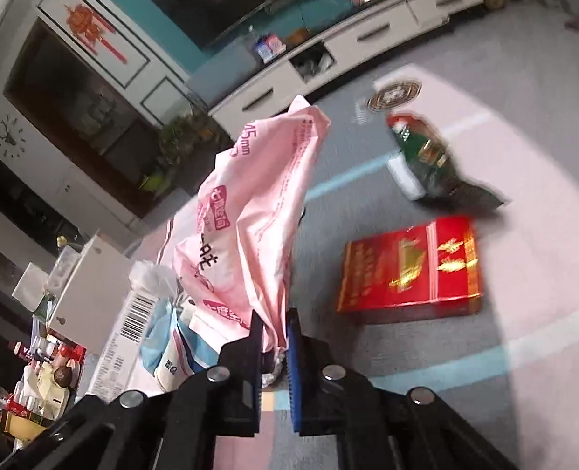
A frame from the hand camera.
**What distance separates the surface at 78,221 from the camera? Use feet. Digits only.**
8.6

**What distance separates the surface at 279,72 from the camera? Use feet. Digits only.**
5.0

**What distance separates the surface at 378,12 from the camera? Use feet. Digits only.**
4.1

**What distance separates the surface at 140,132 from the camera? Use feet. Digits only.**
9.9

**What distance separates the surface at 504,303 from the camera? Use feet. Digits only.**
0.4

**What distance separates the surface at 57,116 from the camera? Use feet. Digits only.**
6.8

